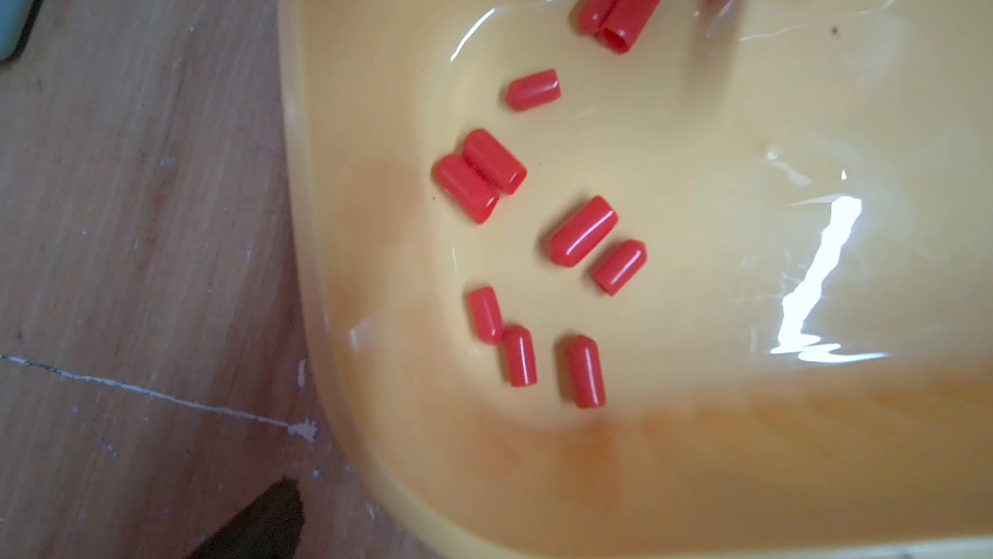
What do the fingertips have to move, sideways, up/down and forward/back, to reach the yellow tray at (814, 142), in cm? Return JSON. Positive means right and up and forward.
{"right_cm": 10.5, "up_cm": 6.5, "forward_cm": 7.0}

